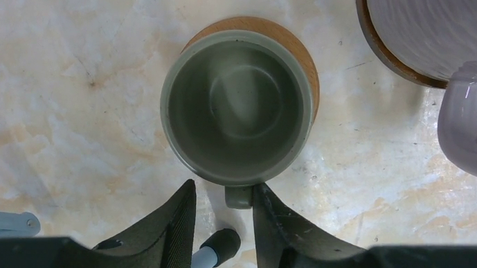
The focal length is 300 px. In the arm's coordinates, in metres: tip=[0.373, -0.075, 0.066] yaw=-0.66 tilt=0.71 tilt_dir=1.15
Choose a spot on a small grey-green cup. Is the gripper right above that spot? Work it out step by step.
Small grey-green cup: at (237, 100)
Going straight down, the gripper lands at: (224, 187)
Offset right in the picture ≈ 0.005 m
Offset up in the picture ≈ 0.043 m
Picture right, in the arm's axes = (cos(yaw), sin(yaw)) = (cos(-0.66), sin(-0.66)) = (0.790, -0.613)
Picture up, in the arm's axes = (-sin(yaw), cos(yaw)) = (0.613, 0.790)
Move = offset right * picture right + offset up * picture up = 0.005 * (0.790, -0.613) + 0.043 * (0.613, 0.790) = (0.030, 0.031) m
New position = tip + move = (0.373, -0.075) + (0.030, 0.031) = (0.403, -0.044) m
Length of the move = sqrt(0.030^2 + 0.031^2) = 0.043 m
Lined up (within 0.02 m)? 0.043 >= 0.02, so no
